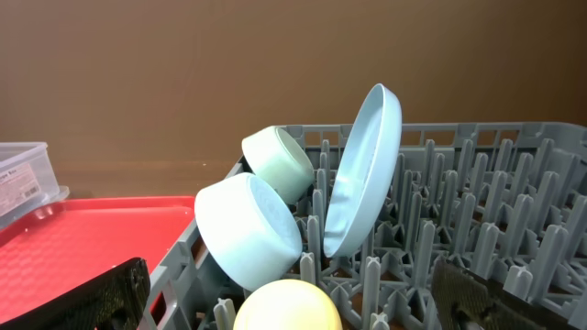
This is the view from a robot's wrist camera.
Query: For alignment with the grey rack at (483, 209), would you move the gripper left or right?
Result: right
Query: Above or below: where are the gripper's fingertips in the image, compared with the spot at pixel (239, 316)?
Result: above
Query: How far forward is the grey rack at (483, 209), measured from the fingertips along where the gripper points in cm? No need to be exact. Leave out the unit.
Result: 27
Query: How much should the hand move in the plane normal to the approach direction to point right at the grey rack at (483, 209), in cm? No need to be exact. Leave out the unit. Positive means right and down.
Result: 26, 15
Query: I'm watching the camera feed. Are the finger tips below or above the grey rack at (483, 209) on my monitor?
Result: below
